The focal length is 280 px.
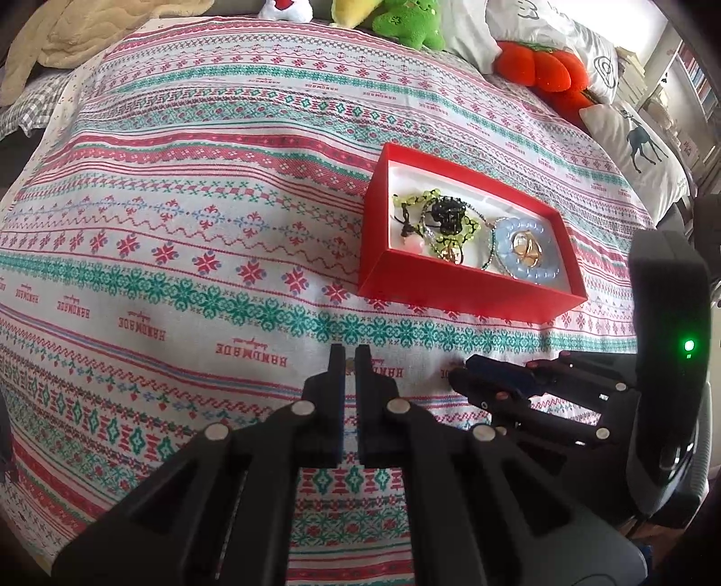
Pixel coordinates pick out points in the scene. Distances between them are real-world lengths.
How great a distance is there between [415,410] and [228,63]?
1.330 feet

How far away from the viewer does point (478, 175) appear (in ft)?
0.606

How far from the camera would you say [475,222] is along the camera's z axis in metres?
0.179

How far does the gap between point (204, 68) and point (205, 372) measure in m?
0.365

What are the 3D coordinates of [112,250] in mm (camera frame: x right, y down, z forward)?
(-149, -21, 127)

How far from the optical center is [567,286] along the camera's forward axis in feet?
0.579

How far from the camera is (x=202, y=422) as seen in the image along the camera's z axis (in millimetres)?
119

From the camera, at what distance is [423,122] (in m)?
0.261

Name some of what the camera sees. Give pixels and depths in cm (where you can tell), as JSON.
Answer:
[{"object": "orange plush", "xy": [540, 67]}, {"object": "patterned bedspread", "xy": [180, 252], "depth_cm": 14.5}, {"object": "green plush toy", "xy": [408, 20]}]

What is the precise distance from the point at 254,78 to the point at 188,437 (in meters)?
0.364

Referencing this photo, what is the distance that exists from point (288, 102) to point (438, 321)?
23.8 cm

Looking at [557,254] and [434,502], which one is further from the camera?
[557,254]

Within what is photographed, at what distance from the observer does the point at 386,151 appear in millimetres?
167

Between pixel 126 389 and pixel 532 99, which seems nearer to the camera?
pixel 126 389

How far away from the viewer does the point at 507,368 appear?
0.141m

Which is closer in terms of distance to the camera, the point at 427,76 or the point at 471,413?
the point at 471,413

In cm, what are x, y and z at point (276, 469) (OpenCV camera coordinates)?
(-1.7, 4.3, 5.3)

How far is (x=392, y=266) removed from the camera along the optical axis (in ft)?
0.472
